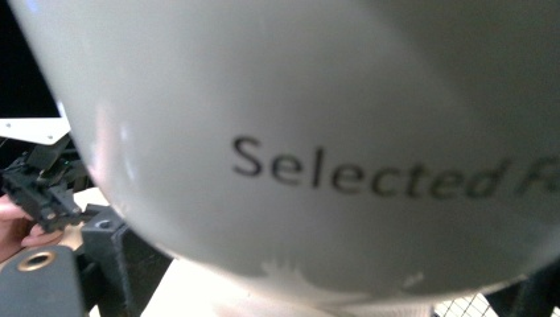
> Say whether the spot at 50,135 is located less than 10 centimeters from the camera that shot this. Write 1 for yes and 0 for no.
0
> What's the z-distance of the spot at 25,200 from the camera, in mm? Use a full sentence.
The depth of the spot at 25,200 is 298 millimeters.
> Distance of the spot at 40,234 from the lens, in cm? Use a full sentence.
The spot at 40,234 sits 34.8 centimeters from the camera.
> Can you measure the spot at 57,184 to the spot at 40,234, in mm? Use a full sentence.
The spot at 57,184 and the spot at 40,234 sit about 78 millimeters from each other.
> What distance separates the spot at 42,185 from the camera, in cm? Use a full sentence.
The spot at 42,185 has a depth from the camera of 31.0 centimeters.
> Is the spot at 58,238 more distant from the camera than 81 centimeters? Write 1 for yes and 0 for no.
0
